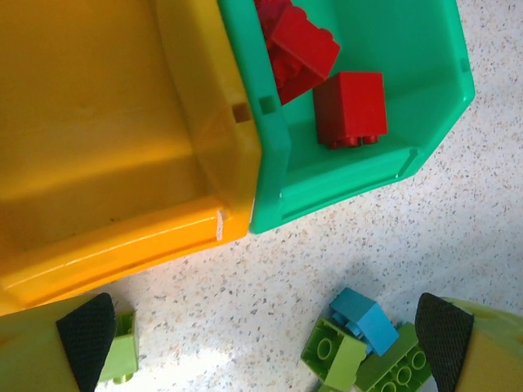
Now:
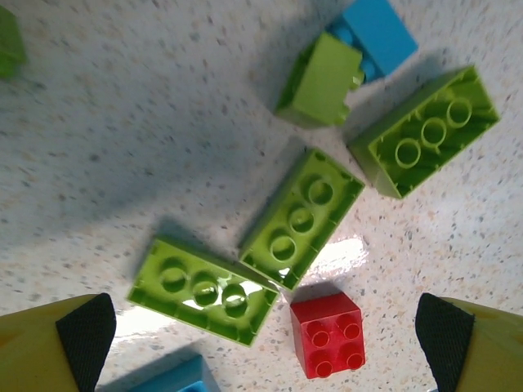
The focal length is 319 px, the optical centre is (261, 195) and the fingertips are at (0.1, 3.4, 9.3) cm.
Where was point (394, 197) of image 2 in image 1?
out of view
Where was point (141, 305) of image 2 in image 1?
out of view
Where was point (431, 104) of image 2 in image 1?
[403, 358]
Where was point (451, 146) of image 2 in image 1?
[415, 381]
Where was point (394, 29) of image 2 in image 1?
[386, 329]
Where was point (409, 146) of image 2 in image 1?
[389, 386]
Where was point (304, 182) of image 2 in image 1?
out of view
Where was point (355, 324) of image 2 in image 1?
out of view
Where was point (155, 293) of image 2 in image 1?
out of view
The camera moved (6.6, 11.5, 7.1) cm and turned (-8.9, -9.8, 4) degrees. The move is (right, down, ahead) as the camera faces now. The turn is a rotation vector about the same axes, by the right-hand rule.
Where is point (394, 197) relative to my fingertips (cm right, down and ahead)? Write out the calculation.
Same point in image 1: out of view, so can't triangulate
Estimated depth ≈ 15.1 cm
Right of the camera = (x - centre x) * depth / focal length = (394 - 261) * 15.1 / 319 = 6.3 cm
Down from the camera = (y - centre y) * depth / focal length = (197 - 195) * 15.1 / 319 = 0.1 cm
Offset = (right, down, depth) - fingertips = (6.3, 0.1, 15.1) - (0.1, 3.4, 9.3) = (6.2, -3.3, 5.8) cm
Between the fingers? no
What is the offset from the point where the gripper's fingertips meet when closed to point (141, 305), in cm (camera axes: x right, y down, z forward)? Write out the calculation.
Same point in image 1: out of view, so can't triangulate
Estimated depth ≈ 14.2 cm
Right of the camera = (x - centre x) * depth / focal length = (141 - 261) * 14.2 / 319 = -5.3 cm
Down from the camera = (y - centre y) * depth / focal length = (305 - 195) * 14.2 / 319 = 4.9 cm
Offset = (right, down, depth) - fingertips = (-5.3, 4.9, 14.2) - (0.1, 3.4, 9.3) = (-5.4, 1.5, 4.9) cm
Between the fingers? no
